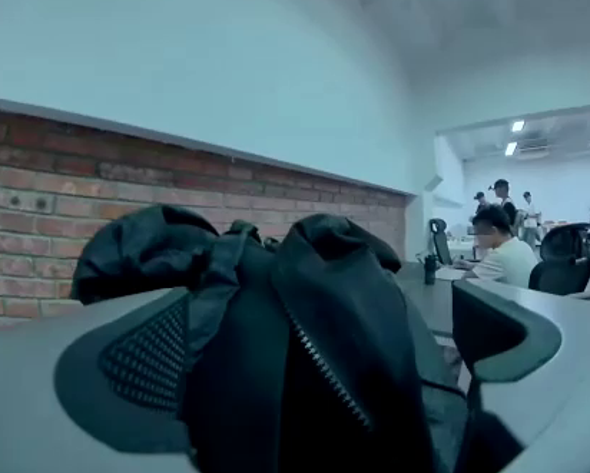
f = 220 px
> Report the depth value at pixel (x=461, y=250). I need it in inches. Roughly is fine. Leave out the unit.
96
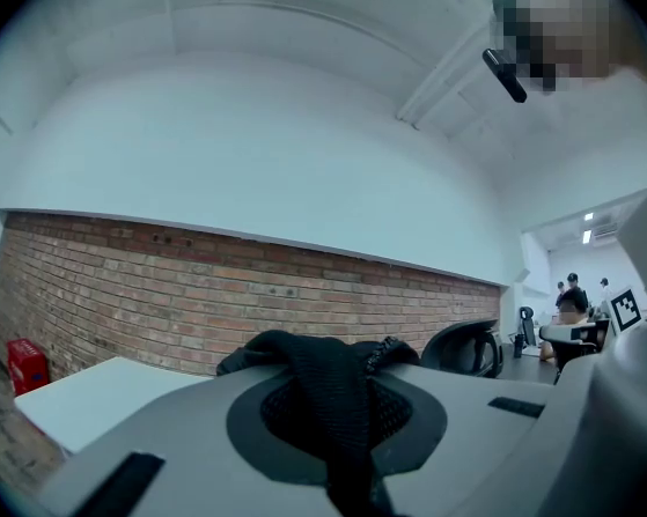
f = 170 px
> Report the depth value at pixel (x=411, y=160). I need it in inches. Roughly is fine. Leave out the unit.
46
